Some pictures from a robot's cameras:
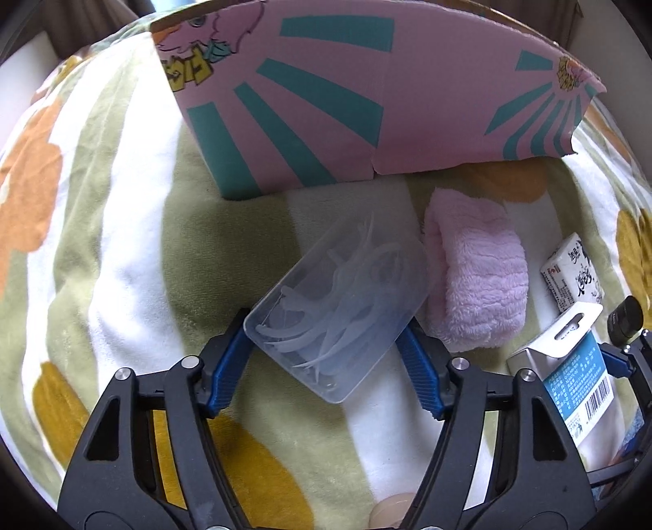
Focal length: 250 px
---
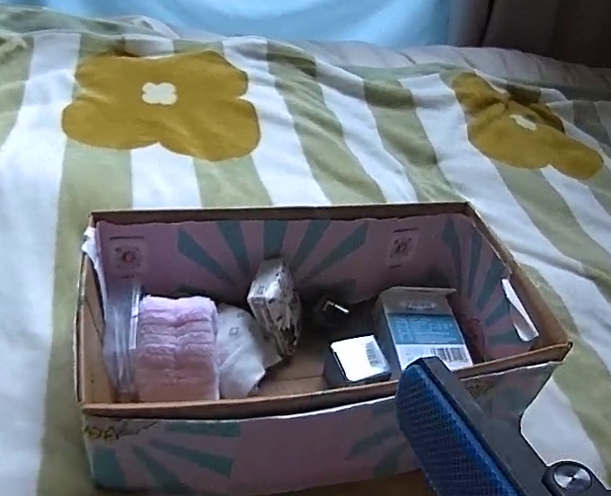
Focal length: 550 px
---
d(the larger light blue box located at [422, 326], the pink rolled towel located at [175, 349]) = 21.0 centimetres
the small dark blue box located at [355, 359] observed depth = 41.8 centimetres
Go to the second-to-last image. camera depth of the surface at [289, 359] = 9.9 centimetres
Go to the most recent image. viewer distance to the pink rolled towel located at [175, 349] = 36.0 centimetres
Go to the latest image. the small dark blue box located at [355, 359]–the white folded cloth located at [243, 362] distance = 8.6 centimetres
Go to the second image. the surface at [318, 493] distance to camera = 36.8 centimetres
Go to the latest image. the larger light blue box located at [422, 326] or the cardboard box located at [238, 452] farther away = the larger light blue box
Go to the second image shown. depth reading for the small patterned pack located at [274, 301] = 41.7 centimetres
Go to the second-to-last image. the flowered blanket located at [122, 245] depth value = 13.1 centimetres
